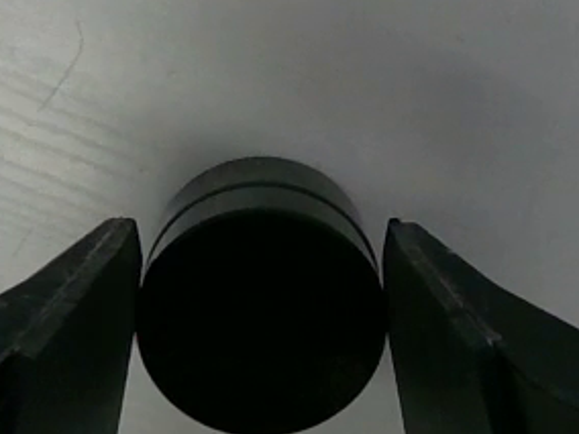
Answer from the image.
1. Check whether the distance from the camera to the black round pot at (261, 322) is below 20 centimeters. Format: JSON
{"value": true}
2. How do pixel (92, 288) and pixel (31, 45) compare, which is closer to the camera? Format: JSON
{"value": "pixel (92, 288)"}
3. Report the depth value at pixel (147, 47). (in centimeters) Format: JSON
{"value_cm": 15.6}
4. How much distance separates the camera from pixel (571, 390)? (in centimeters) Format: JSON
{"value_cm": 7.4}
